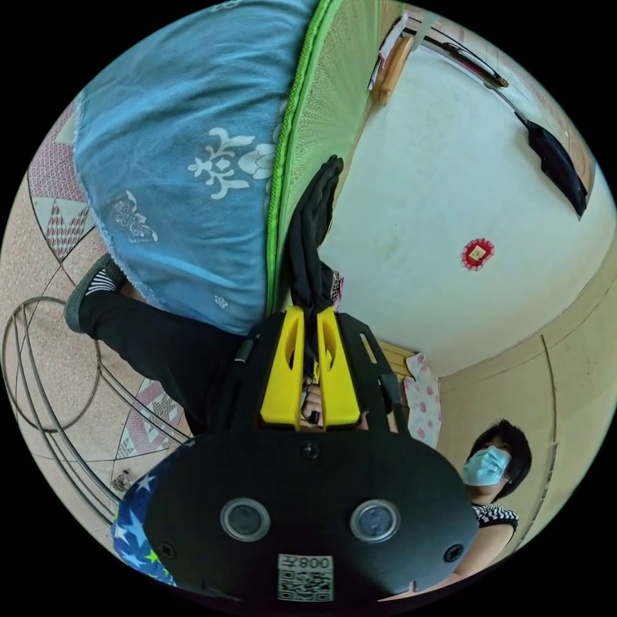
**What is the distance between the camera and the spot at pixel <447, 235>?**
1081 mm

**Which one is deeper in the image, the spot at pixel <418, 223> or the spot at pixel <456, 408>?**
the spot at pixel <456, 408>

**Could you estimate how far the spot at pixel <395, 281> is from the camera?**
1585 mm

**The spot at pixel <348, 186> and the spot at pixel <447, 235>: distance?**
840 mm

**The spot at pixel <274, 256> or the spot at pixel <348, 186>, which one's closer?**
the spot at pixel <274, 256>

